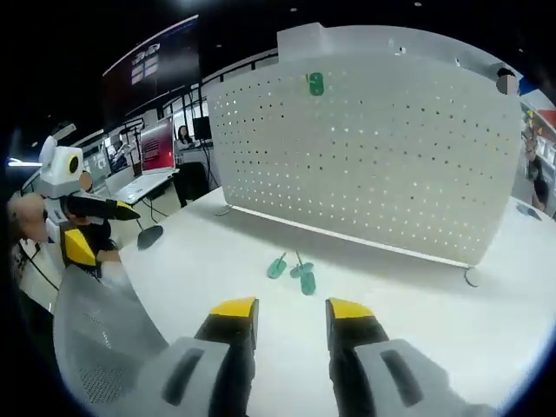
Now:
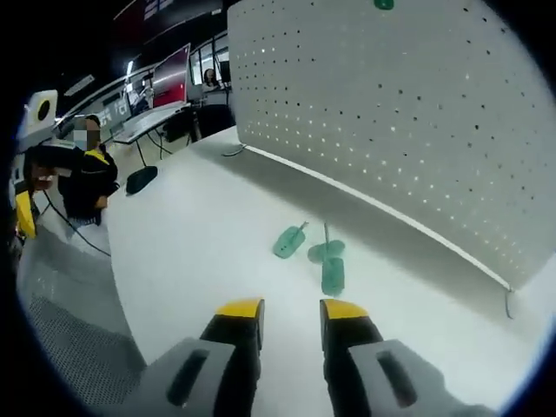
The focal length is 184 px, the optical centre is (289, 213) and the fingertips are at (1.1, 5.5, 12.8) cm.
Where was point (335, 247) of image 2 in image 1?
[307, 266]
